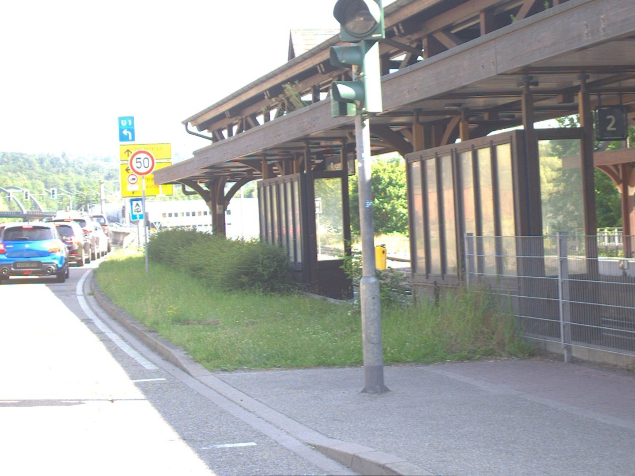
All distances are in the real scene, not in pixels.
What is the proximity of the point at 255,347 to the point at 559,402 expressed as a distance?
14.1 ft

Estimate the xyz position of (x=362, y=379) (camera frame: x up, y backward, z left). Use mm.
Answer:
(-1271, -12254, -406)

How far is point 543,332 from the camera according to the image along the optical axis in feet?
44.8

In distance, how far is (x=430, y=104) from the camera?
1758 cm

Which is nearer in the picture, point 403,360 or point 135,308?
point 403,360

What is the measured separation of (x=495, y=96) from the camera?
1620cm

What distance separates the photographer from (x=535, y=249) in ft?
46.8

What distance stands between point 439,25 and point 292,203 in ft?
20.2

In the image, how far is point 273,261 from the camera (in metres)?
23.0

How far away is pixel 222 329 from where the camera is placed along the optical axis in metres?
16.0

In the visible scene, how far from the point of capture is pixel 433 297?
15863 millimetres

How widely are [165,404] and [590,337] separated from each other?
12.8ft

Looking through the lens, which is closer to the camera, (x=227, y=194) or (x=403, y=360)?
(x=403, y=360)

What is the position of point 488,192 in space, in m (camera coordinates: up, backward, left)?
(0.52, -15.77, -1.99)

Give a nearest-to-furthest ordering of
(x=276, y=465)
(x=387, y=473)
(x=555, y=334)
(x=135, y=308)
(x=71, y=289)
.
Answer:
(x=387, y=473) → (x=276, y=465) → (x=555, y=334) → (x=135, y=308) → (x=71, y=289)

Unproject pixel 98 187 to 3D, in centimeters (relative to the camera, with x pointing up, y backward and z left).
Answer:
(113, -3067, 492)

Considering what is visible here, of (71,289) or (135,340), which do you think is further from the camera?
(71,289)

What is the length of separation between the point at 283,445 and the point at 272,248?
567 inches

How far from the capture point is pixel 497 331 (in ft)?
45.8

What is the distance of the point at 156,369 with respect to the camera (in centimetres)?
1354

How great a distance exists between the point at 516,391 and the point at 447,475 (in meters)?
4.08

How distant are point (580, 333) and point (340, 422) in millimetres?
3596

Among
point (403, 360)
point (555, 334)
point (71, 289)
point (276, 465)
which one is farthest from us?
point (71, 289)
